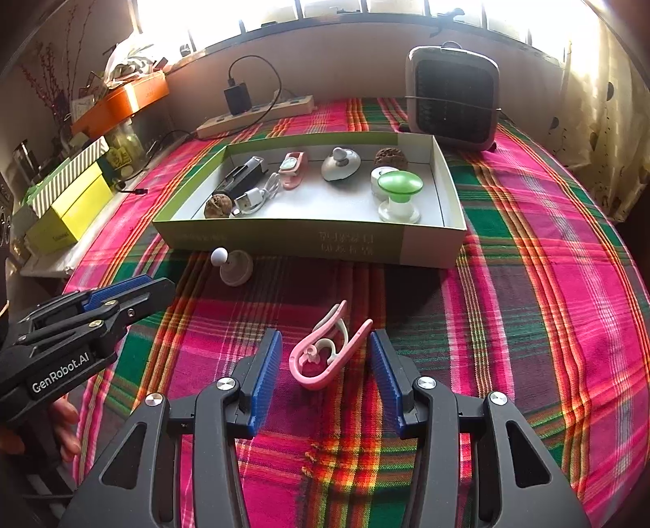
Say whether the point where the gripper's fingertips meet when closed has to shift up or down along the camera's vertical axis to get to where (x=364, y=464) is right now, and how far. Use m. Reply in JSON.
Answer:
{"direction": "down", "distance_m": 0.053}

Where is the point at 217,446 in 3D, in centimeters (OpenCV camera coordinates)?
(-2.7, 4.5, 4.8)

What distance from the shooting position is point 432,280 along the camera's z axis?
0.15 metres

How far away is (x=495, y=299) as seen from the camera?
5.19 inches

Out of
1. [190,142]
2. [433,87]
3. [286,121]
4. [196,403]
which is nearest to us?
[196,403]

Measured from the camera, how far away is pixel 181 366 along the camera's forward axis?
134 millimetres

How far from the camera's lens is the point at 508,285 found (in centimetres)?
13.6

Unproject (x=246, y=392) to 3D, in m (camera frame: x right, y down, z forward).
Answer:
(-0.025, 0.039, 0.073)

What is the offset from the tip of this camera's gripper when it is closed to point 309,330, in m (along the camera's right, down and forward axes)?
(-0.009, -0.003, 0.011)

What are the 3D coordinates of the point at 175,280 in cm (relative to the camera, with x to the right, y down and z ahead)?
(-12.3, 0.7, 18.2)

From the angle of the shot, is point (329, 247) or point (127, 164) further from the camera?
point (127, 164)

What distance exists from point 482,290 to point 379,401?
9.5 centimetres

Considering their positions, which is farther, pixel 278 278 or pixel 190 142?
pixel 190 142

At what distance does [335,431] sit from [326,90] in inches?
23.82

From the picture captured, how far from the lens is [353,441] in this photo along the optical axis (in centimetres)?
9.9

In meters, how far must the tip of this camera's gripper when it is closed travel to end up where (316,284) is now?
0.04

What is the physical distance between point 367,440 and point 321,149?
0.26m

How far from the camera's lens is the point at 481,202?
0.19 metres

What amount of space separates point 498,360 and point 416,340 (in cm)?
5.2

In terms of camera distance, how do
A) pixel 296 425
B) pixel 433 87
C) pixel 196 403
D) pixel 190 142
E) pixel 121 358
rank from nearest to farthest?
pixel 196 403 → pixel 296 425 → pixel 121 358 → pixel 433 87 → pixel 190 142

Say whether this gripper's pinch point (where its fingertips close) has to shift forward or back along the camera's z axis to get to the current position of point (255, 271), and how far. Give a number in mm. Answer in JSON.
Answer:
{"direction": "forward", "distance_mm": 45}

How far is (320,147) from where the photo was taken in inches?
9.67

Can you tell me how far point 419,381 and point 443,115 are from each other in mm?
287

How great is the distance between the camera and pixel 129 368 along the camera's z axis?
0.444 ft

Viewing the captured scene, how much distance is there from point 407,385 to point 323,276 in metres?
0.10

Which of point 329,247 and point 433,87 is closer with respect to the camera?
point 329,247

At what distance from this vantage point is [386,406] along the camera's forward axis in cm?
7.9
